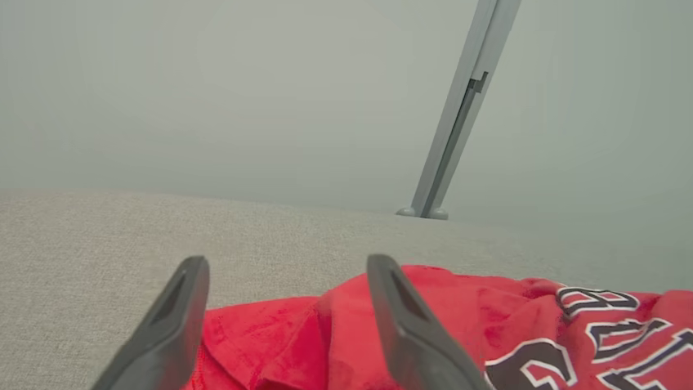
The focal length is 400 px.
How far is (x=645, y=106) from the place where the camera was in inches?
31.83

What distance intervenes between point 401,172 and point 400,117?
107mm

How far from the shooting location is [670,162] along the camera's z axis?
0.873m

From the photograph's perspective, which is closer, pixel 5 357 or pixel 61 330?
pixel 5 357

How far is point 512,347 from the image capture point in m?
0.224

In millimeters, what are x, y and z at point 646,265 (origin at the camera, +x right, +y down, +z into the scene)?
(347, 83, 495)

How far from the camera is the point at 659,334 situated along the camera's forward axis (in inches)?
9.25

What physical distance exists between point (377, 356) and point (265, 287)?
5.92 inches

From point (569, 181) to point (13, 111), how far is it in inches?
40.72

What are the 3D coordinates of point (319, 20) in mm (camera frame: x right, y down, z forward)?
(-44, -267, 647)

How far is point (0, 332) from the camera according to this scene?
0.218 m

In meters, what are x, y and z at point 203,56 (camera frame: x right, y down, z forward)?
(-0.227, -0.219, 0.637)

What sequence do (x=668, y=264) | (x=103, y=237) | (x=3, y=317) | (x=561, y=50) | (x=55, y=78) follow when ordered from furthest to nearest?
(x=561, y=50)
(x=55, y=78)
(x=668, y=264)
(x=103, y=237)
(x=3, y=317)

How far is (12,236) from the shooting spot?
1.016 ft

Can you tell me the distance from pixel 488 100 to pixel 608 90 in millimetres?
218

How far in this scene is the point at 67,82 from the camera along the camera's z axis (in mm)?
612

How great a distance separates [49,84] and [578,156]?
958mm

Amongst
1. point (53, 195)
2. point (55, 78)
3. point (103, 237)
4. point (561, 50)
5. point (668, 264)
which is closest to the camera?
point (103, 237)

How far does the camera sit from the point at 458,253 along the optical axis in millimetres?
424

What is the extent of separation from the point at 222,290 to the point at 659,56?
852 millimetres

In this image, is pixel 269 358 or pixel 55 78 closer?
pixel 269 358

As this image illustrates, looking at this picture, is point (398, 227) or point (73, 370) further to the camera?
point (398, 227)

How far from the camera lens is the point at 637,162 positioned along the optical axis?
0.862 m
